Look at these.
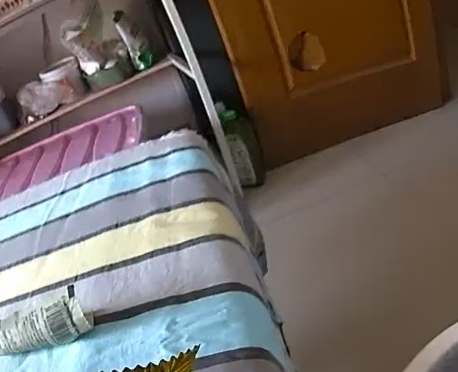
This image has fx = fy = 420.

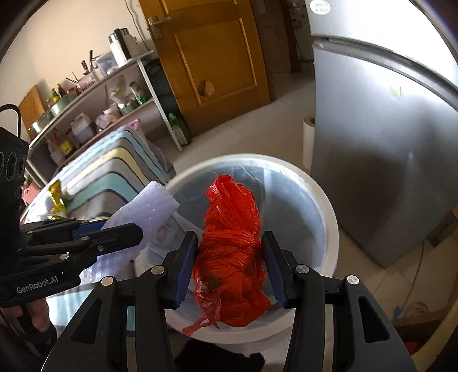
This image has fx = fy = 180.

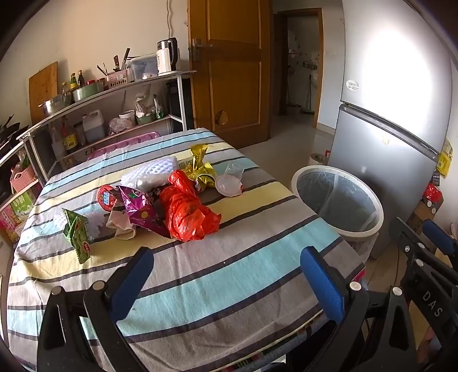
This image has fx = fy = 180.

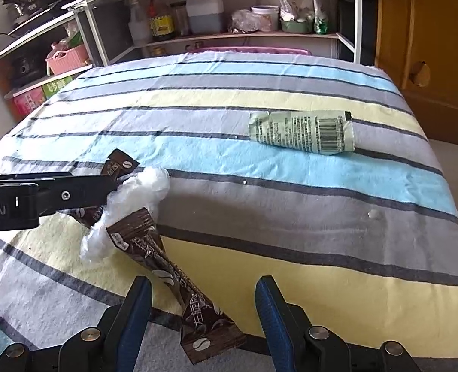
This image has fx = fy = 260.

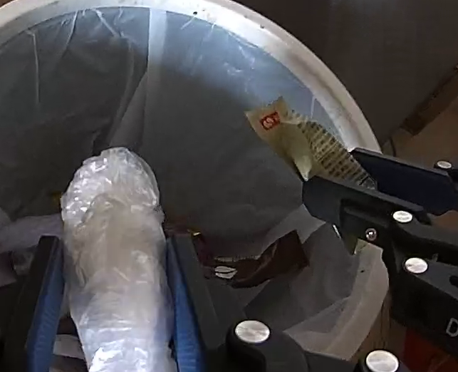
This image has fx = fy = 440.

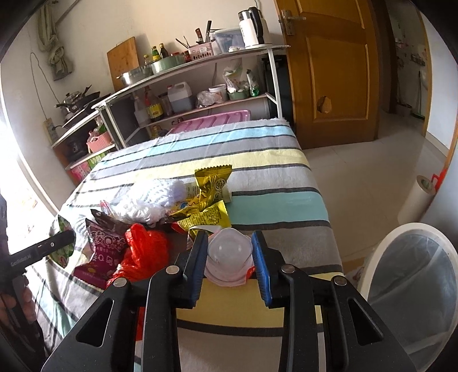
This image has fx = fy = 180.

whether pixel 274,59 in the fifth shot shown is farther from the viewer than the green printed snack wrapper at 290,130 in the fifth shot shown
yes
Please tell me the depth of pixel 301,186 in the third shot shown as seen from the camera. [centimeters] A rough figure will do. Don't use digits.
forty-three centimetres
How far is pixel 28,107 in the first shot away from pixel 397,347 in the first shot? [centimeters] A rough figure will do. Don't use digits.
one hundred seventeen centimetres
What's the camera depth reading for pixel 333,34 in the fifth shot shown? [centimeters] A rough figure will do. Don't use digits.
fifty-five centimetres
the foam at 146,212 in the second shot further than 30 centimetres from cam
no
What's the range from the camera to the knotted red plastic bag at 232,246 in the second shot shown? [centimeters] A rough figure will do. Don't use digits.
eleven centimetres
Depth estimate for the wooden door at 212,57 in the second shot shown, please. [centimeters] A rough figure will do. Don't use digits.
ninety-five centimetres
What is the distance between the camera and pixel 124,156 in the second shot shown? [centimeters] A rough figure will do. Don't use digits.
thirty-two centimetres
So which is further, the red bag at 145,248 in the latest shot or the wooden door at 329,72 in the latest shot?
the wooden door
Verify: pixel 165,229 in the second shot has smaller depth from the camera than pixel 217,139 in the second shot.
yes
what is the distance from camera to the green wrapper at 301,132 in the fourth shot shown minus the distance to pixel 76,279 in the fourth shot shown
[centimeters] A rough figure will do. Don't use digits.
six centimetres
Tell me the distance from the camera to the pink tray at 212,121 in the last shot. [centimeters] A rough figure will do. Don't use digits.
one hundred three centimetres
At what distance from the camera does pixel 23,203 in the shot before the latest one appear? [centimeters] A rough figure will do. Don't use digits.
thirty-one centimetres
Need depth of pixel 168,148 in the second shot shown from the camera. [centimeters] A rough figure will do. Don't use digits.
one hundred twenty-eight centimetres
